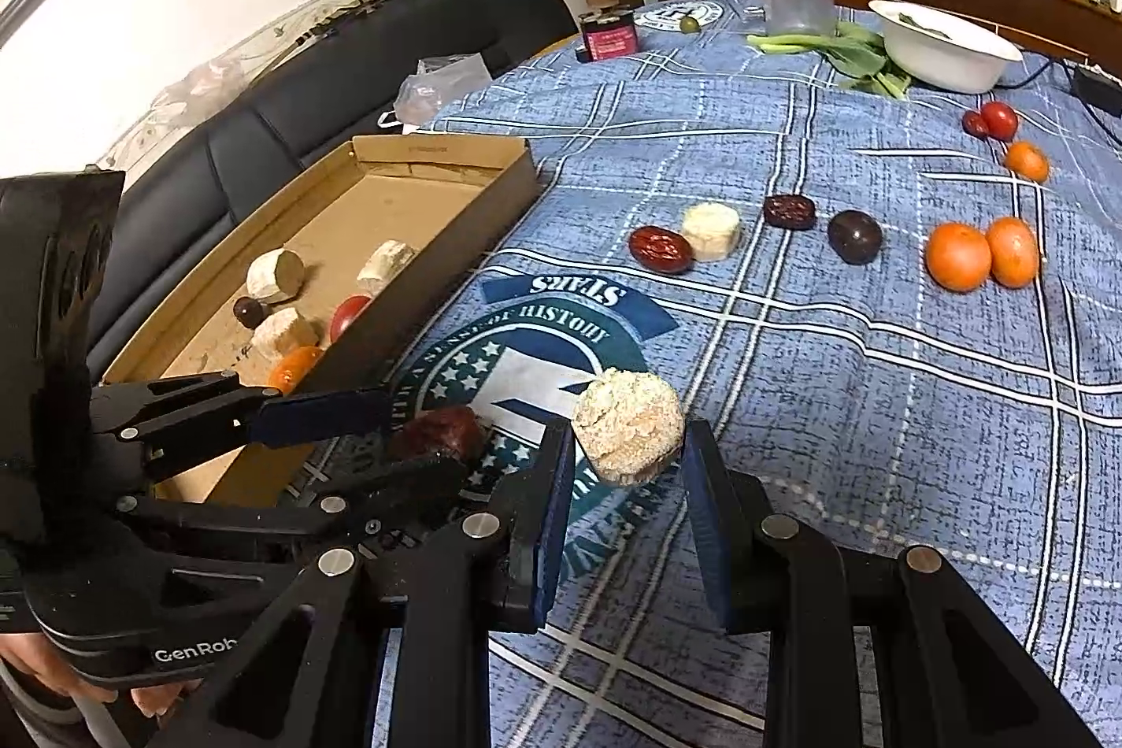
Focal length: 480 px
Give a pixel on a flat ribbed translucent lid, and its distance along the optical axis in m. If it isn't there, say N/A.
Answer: N/A
